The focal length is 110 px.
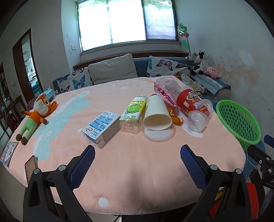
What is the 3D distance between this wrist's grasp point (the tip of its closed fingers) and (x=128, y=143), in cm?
14.2

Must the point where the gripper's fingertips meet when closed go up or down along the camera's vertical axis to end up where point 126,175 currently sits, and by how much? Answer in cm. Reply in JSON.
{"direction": "down", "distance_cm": 8.9}

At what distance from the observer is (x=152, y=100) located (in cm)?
28.8

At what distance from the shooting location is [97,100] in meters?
0.486

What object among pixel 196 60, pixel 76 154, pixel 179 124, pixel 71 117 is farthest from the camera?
pixel 196 60

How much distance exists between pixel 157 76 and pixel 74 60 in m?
1.474

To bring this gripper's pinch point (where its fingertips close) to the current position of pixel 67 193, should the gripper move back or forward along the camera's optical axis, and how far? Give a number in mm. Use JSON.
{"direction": "back", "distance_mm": 91}

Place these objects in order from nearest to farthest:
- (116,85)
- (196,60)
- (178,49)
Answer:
(116,85) < (196,60) < (178,49)

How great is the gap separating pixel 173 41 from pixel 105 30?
141.1cm

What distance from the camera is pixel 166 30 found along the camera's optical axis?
156.5cm

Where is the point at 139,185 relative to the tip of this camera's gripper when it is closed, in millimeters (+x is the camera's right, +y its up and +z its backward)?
(6, -102, -45)

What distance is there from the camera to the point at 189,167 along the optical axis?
0.084m

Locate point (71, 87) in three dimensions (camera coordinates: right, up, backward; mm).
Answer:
(-883, 395, -1201)

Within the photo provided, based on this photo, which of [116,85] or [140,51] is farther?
[140,51]

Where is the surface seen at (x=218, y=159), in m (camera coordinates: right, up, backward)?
(0.203, -0.108, -0.185)

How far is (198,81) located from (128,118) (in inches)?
49.98

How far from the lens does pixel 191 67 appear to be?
124.3 cm

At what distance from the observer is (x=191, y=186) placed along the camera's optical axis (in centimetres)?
15.5

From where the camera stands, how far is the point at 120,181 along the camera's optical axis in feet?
0.603

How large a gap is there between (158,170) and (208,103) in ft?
0.855

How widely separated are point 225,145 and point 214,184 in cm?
26.1

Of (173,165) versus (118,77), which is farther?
(118,77)

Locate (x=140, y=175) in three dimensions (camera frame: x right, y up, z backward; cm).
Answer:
(0.8, -12.2, -19.3)

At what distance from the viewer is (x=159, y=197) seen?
0.149 metres

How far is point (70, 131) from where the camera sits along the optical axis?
1.061 ft

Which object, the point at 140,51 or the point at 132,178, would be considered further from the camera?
the point at 140,51

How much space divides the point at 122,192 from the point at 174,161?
12.9 centimetres
